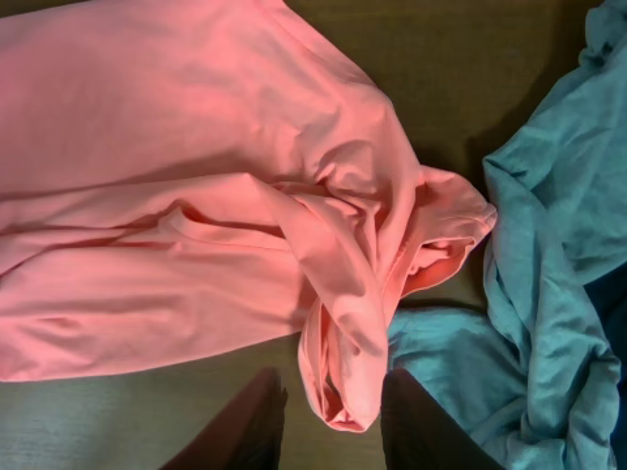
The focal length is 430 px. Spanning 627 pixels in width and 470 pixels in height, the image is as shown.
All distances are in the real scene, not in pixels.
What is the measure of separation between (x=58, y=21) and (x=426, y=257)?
36.9cm

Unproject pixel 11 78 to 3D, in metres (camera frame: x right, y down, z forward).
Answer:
(-0.267, -0.138, 0.382)

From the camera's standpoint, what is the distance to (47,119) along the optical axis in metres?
0.38

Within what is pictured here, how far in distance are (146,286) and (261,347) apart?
11.4 cm

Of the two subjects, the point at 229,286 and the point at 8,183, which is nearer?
the point at 229,286

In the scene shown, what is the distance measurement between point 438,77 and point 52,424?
1.633ft

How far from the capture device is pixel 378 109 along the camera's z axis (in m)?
0.32

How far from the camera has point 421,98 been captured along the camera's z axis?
13.55 inches

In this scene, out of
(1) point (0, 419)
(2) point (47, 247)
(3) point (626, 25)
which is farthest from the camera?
(1) point (0, 419)

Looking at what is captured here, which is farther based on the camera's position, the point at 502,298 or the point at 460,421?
the point at 460,421

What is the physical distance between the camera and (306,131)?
338 millimetres

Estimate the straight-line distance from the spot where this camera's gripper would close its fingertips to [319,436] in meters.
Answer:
0.33

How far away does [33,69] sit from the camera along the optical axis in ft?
1.24

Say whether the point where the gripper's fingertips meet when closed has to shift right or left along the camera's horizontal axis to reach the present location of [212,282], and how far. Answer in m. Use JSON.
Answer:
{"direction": "left", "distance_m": 0.087}

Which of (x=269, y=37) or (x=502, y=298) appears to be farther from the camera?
(x=269, y=37)

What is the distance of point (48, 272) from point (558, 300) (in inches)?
15.63

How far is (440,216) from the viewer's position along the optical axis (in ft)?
1.00

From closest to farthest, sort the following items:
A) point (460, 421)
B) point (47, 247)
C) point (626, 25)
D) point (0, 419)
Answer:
point (626, 25) → point (460, 421) → point (47, 247) → point (0, 419)

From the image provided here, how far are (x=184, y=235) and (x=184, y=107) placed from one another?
0.11 m

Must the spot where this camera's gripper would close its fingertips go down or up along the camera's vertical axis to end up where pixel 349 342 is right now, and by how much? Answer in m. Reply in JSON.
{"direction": "down", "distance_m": 0.038}

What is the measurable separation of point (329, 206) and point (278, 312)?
0.11 m

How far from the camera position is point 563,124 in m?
0.30

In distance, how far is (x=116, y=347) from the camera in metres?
0.37

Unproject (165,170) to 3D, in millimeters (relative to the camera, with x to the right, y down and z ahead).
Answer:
(-126, -55, 365)

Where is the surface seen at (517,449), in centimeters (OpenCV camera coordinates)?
(13.9, 14.6, 28.1)

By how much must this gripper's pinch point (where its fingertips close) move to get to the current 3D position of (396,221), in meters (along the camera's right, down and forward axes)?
(0.056, -0.044, 0.209)

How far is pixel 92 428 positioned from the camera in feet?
1.41
